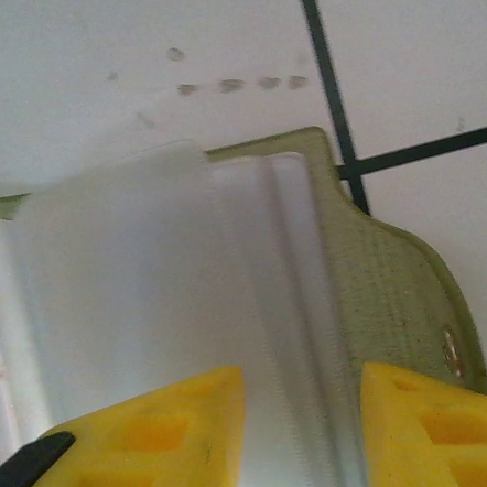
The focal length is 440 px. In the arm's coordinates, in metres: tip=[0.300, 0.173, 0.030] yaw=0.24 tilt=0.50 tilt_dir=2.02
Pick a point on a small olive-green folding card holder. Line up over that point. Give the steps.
Small olive-green folding card holder: at (402, 279)
Where the gripper would land: (307, 369)
Offset right in the image ≈ 0.024 m
Offset up in the image ≈ 0.021 m
Image right, in the arm's axes = (cos(yaw), sin(yaw)) = (cos(0.24), sin(0.24)) = (0.971, 0.238)
Image up, in the arm's axes = (-sin(yaw), cos(yaw)) = (-0.238, 0.971)
Move = offset right × image right + offset up × image up = 0.024 × (0.971, 0.238) + 0.021 × (-0.238, 0.971) = (0.018, 0.026) m
Goal = tip + move = (0.300, 0.173) + (0.018, 0.026) = (0.318, 0.199) m
Length of the move = √(0.018² + 0.026²) = 0.032 m
Lined up to begin with (within 0.02 m)? 0.032 ≥ 0.02, so no
